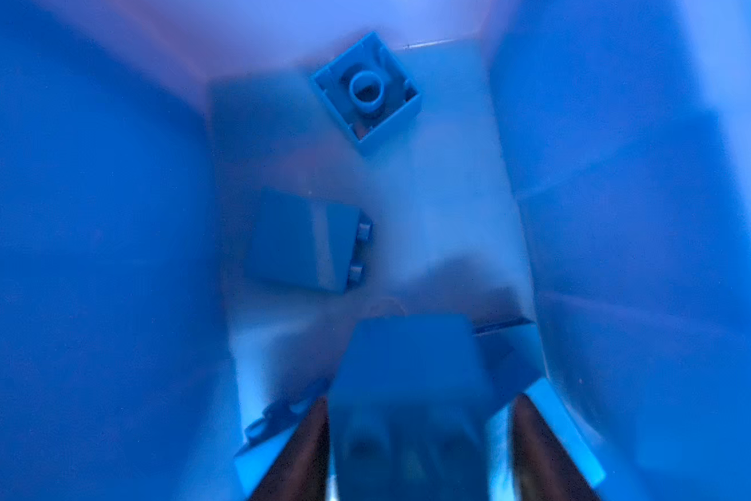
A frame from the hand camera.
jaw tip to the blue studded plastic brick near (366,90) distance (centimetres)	10.8
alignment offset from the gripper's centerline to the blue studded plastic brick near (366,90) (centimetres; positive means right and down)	[-2.2, -5.4]
